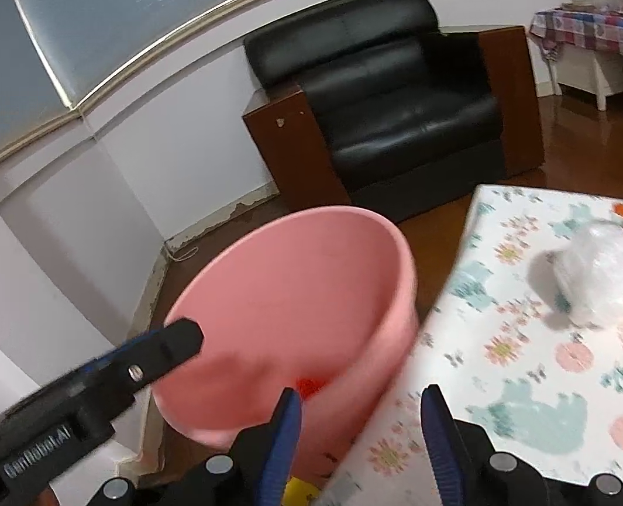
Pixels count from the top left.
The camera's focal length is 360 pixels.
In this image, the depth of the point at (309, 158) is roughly 101 centimetres.
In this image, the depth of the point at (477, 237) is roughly 25 centimetres.
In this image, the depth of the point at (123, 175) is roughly 166 centimetres.
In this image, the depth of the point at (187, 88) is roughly 150 centimetres.
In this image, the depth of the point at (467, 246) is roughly 25 centimetres.
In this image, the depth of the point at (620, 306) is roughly 14 centimetres.
